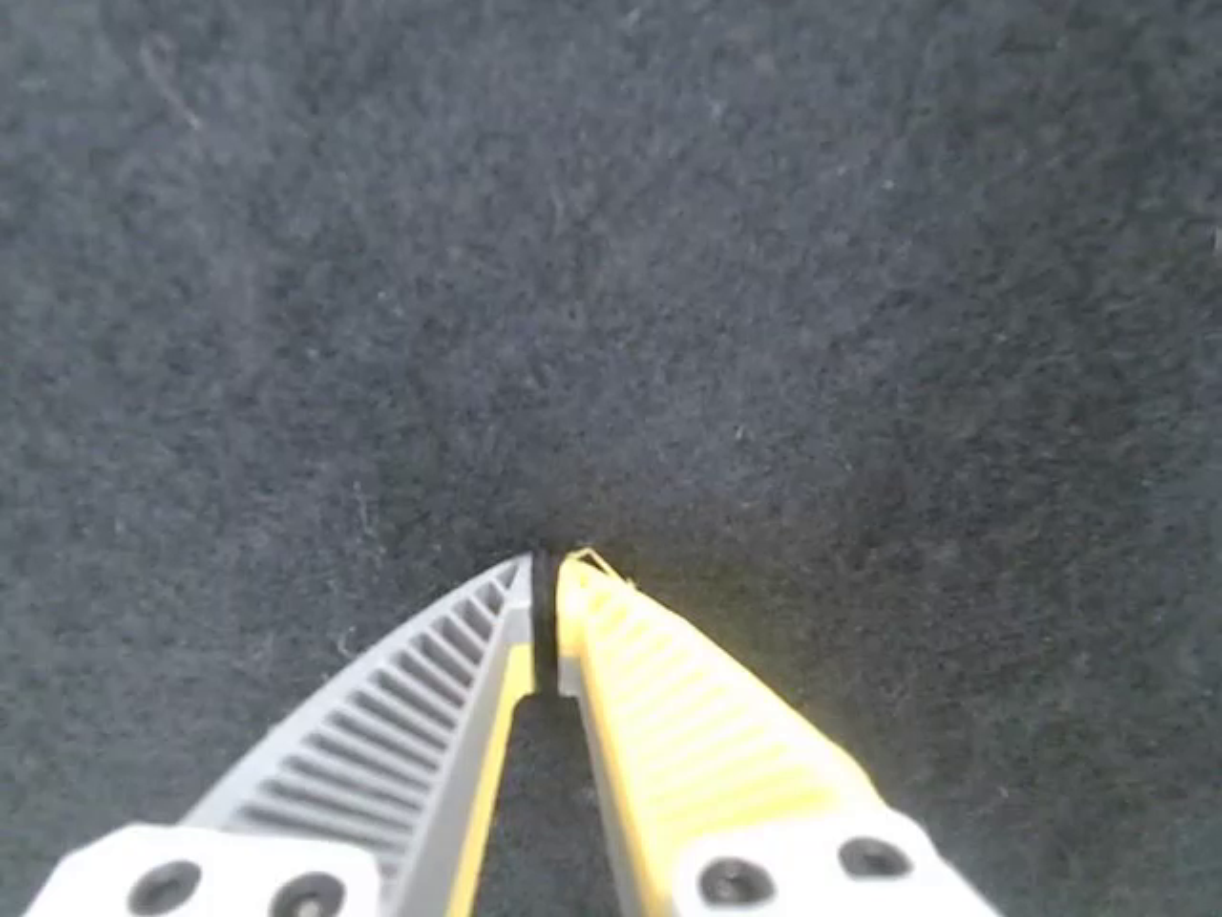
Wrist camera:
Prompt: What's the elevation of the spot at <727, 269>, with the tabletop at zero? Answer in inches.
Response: 0.0 in.

